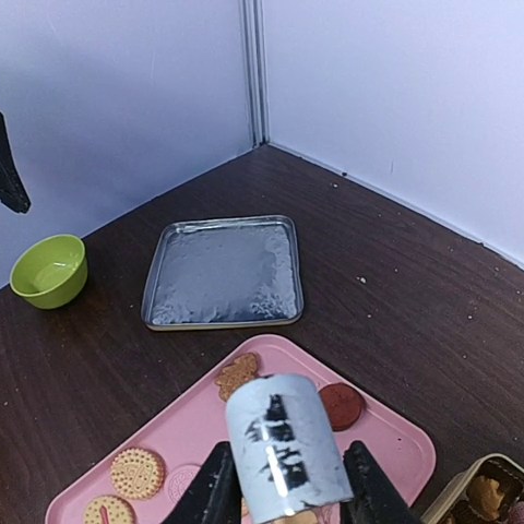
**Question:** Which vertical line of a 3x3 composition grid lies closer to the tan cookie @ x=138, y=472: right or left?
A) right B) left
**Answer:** B) left

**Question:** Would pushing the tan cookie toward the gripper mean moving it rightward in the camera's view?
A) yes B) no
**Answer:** A) yes

